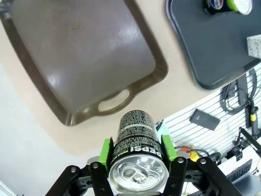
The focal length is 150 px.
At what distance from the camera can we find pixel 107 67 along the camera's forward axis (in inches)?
12.49

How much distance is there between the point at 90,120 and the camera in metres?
0.375

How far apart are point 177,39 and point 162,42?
3.6 centimetres

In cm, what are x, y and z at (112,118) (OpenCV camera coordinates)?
(-4.5, 4.6, 37.2)

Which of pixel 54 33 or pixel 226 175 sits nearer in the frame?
pixel 54 33

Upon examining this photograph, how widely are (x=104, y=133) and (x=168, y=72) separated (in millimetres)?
230

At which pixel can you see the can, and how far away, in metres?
[136, 139], 0.125 metres

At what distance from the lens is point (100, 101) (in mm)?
349

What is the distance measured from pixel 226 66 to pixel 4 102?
0.697 m

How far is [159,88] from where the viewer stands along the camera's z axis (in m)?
0.344

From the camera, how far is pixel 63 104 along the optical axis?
34.9 centimetres

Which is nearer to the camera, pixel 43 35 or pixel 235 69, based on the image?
pixel 43 35

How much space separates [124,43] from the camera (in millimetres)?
297

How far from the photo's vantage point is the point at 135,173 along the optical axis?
105 mm

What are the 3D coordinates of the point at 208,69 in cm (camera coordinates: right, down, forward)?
(19.4, -7.7, 32.9)

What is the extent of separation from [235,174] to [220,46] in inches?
32.97

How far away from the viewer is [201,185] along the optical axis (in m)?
0.092

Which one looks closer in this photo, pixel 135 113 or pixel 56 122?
pixel 135 113
